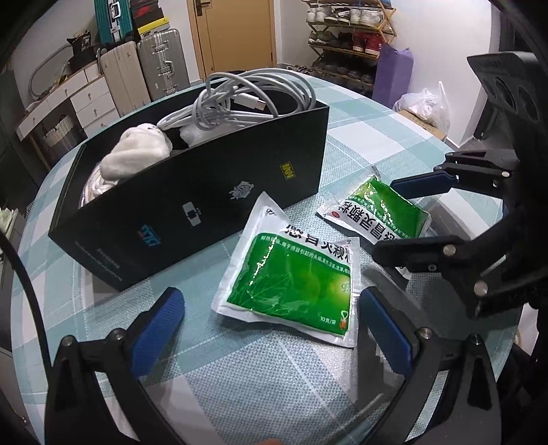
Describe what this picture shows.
Black gripper arms with grey rounded tips reach over a light blue checked tablecloth holding small green and white packets and an open black box with a bundled cable inside, in a room with suitcases and a shoe rack.
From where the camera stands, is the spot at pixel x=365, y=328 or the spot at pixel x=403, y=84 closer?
The spot at pixel x=365, y=328
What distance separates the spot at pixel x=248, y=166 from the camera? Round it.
11cm
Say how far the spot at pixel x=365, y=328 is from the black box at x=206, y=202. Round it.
12cm
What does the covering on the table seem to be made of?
Fabric
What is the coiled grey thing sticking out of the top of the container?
A bundled cable
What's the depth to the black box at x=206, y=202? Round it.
11cm
